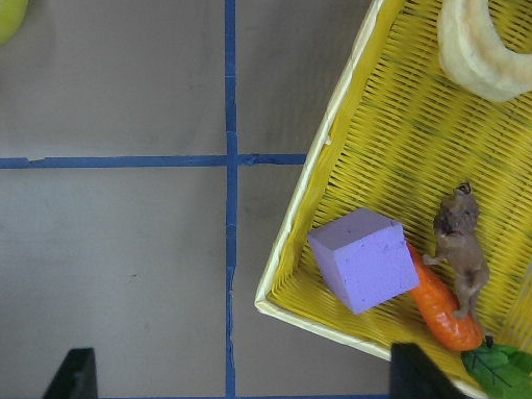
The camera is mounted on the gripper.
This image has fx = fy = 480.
What's the horizontal offset of the wicker basket at (404,134) from the tool tip in this view in centimetres?
=> right: 17 cm
find the forward offset of the wicker basket at (404,134) from the fingertips along the gripper's pointing direction
I need it in centimetres.
=> 29 cm
Please report the up or down distance, in the wrist camera image, between the gripper's pointing line and the wicker basket at (404,134). I need it in centimetres.
=> up: 7 cm
